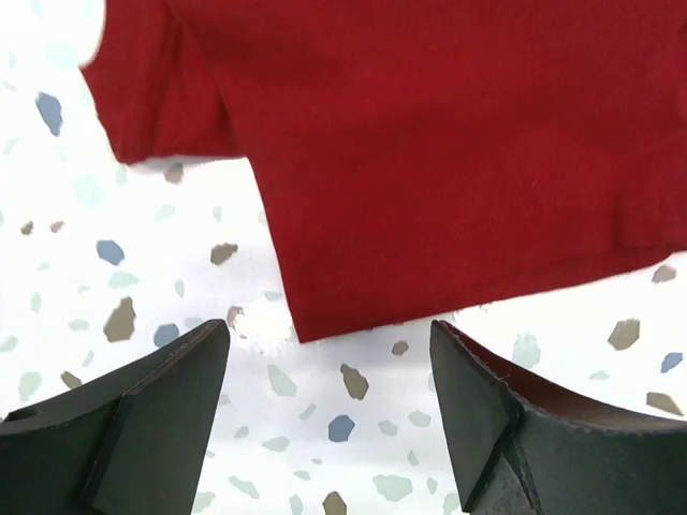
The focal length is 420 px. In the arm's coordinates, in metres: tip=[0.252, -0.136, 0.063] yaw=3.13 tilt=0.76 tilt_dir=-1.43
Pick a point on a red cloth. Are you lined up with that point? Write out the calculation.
Red cloth: pixel (454, 155)
Going straight down, the gripper lands at: (345, 302)
Gap right in the image ~ 0.047 m
Gap up in the image ~ 0.068 m
Image right, in the arm's axes = (cos(yaw), sin(yaw)) = (cos(3.13), sin(3.13)) = (-1.000, 0.012)
Image up, in the arm's axes = (-sin(yaw), cos(yaw)) = (-0.012, -1.000)
Move = gap right * image right + gap up * image up = 0.047 * (-1.000, 0.012) + 0.068 * (-0.012, -1.000) = (-0.048, -0.067) m
New position = tip + move = (0.252, -0.136) + (-0.048, -0.067) = (0.204, -0.203) m
Length of the move = sqrt((-0.048)**2 + (-0.067)**2) = 0.082 m
Lined up (within 0.02 m)? 0.082 >= 0.02, so no
